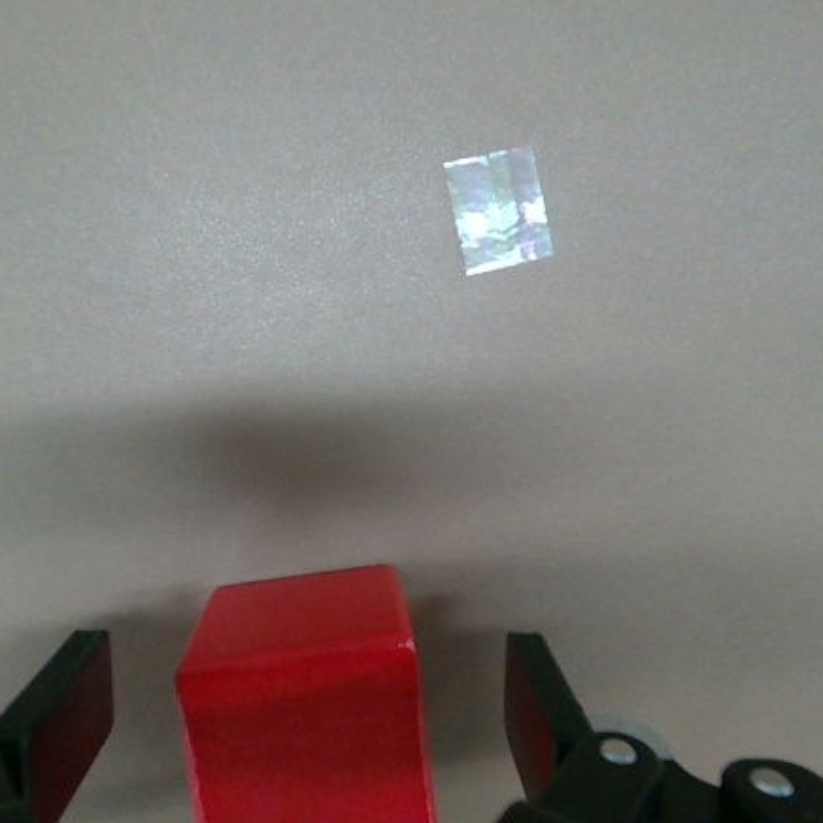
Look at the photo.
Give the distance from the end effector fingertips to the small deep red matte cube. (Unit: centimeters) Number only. 1.9
